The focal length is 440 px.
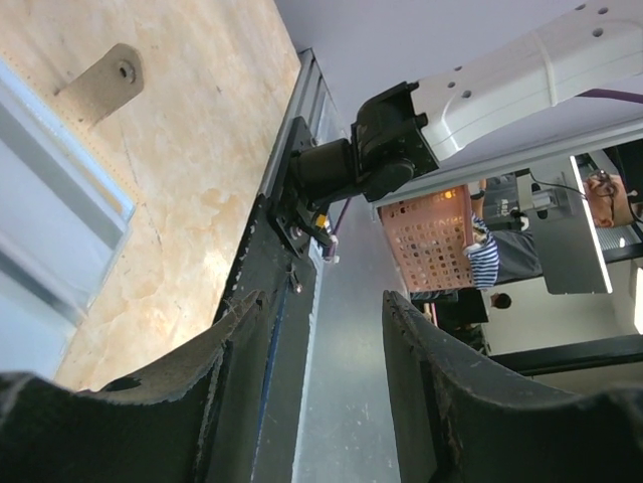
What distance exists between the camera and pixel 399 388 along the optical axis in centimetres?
10.9

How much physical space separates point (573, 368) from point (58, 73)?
443.8 centimetres

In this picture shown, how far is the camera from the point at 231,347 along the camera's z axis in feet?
0.302

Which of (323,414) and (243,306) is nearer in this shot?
(243,306)

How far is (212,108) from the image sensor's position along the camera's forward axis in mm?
346

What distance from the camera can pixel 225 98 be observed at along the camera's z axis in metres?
0.371

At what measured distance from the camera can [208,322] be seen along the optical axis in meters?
0.276

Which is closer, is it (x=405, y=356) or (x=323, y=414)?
(x=405, y=356)

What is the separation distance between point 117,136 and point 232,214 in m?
0.116

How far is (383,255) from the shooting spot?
32.48 inches

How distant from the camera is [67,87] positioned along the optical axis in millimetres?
209

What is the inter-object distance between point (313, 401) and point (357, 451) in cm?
11.0

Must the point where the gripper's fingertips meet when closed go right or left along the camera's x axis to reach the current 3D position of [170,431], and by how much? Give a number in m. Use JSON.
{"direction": "left", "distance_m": 0.020}

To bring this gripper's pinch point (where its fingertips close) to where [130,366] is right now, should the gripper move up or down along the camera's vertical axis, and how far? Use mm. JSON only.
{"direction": "down", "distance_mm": 41}

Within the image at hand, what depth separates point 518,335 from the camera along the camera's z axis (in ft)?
16.443

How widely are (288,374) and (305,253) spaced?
0.131 m

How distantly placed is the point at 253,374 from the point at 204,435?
44mm

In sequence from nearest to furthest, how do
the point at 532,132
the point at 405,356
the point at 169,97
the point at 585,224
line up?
the point at 405,356, the point at 169,97, the point at 532,132, the point at 585,224

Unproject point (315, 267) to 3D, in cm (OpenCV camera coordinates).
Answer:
(-0.6, 2.8, 46.7)

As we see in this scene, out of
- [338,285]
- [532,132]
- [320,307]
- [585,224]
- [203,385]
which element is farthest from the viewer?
[585,224]

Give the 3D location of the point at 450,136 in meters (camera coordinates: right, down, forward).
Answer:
(0.115, -0.094, 0.387)

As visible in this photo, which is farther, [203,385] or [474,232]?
[474,232]

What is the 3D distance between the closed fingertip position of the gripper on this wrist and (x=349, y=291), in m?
0.417

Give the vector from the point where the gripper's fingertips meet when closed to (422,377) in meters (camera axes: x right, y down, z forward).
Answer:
(0.019, 0.007, -0.065)

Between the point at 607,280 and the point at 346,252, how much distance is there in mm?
647

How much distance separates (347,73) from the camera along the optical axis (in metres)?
0.717

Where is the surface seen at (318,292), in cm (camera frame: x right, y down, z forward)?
(-0.3, 5.4, 45.9)
